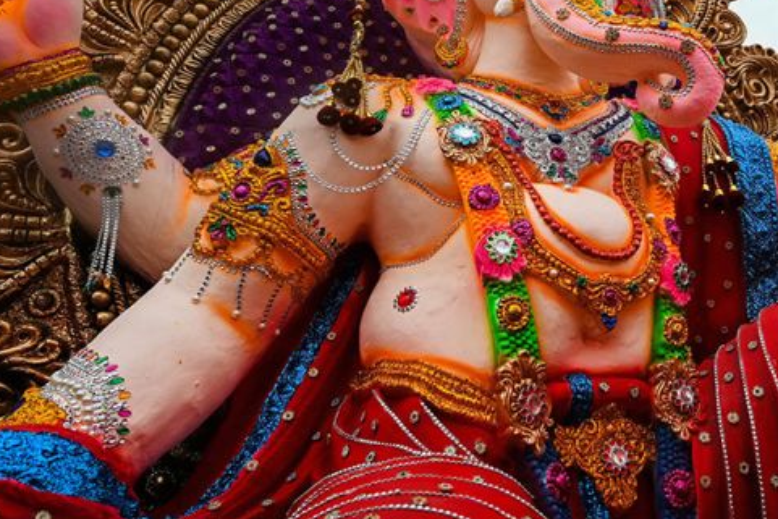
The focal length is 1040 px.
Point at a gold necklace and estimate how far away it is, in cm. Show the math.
Location: (536, 97)
Opposite edges: (461, 81), (599, 104)
Size in pixels = √((599 - 461)² + (104 - 81)²) = 140 px
Real size ≈ 34.5 cm
Depth = focal length · real size / size in pixels = 1040 · 34.5 / 140 = 256.3 cm
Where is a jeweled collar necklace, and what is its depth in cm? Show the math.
Location: (555, 139)
Opposite edges: (458, 92), (610, 151)
Size in pixels = √((610 - 458)² + (151 - 92)²) = 163 px
Real size ≈ 38.7 cm
Depth = focal length · real size / size in pixels = 1040 · 38.7 / 163 = 246.9 cm
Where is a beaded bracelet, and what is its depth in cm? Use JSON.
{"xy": [42, 80], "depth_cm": 228.4}
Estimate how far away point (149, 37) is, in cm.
288.9
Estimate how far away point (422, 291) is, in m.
2.176
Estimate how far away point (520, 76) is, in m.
2.595
